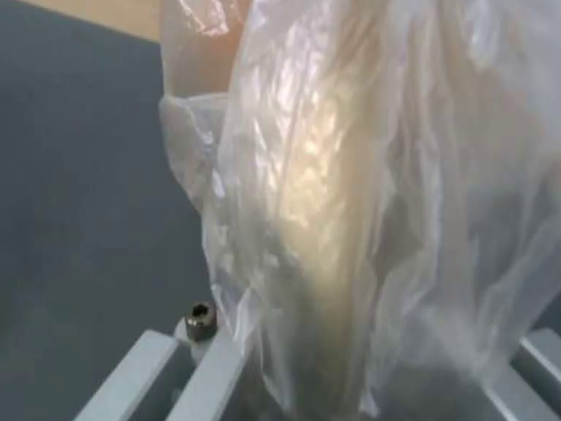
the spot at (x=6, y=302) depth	11.6 centimetres
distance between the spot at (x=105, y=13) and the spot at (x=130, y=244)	16.0 centimetres
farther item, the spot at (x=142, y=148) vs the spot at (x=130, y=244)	the spot at (x=142, y=148)
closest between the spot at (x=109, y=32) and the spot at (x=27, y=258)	the spot at (x=27, y=258)
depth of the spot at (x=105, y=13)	23.3 centimetres
